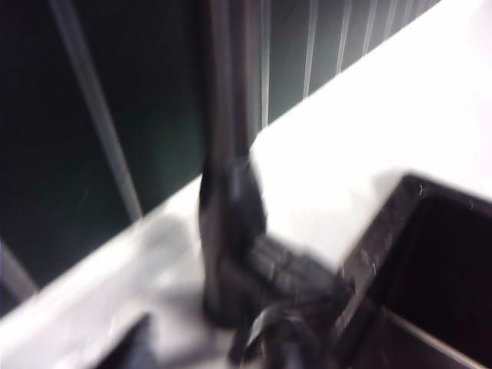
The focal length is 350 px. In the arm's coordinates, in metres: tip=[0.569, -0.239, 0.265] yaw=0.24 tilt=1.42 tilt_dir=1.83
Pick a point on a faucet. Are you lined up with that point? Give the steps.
Faucet: at (231, 154)
Where the gripper would land, going straight down: (223, 342)
Gap right in the picture ≈ -0.001 m
Gap up in the picture ≈ 0.077 m
Picture right, in the arm's axes = (cos(yaw), sin(yaw)) = (cos(0.24), sin(0.24)) = (0.971, 0.238)
Picture up, in the arm's axes = (-sin(yaw), cos(yaw)) = (-0.238, 0.971)
Move = gap right * picture right + gap up * picture up = -0.001 * (0.971, 0.238) + 0.077 * (-0.238, 0.971) = (-0.019, 0.075) m
Target = tip + move = (0.569, -0.239) + (-0.019, 0.075) = (0.550, -0.164) m
Length of the move = sqrt((-0.019)^2 + 0.075^2) = 0.077 m
Lined up (within 0.02 m)? 0.077 >= 0.02, so no
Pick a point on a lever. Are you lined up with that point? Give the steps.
Lever: at (288, 269)
Where the gripper would land, going straight down: (223, 342)
Gap right in the picture ≈ 0.022 m
Gap up in the picture ≈ 0.059 m
Picture right, in the arm's axes = (cos(yaw), sin(yaw)) = (cos(0.24), sin(0.24)) = (0.971, 0.238)
Picture up, in the arm's axes = (-sin(yaw), cos(yaw)) = (-0.238, 0.971)
Move = gap right * picture right + gap up * picture up = 0.022 * (0.971, 0.238) + 0.059 * (-0.238, 0.971) = (0.007, 0.063) m
Target = tip + move = (0.569, -0.239) + (0.007, 0.063) = (0.576, -0.176) m
Length of the move = sqrt(0.007^2 + 0.063^2) = 0.063 m
Lined up (within 0.02 m)? 0.063 >= 0.02, so no
